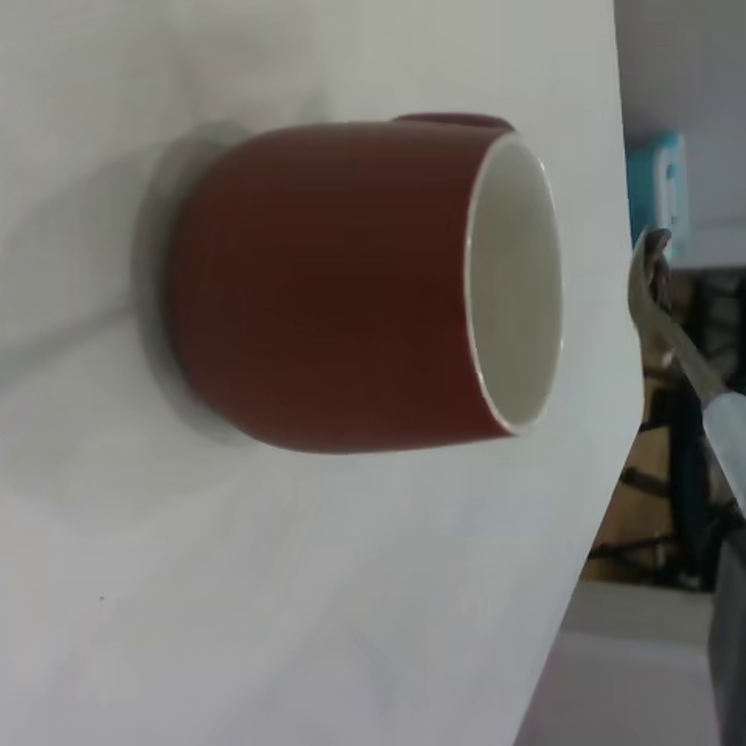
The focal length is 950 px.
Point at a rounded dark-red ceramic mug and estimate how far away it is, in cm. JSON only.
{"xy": [353, 288], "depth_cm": 22.2}
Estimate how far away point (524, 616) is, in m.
0.535
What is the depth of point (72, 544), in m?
0.226
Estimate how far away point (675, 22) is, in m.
1.250
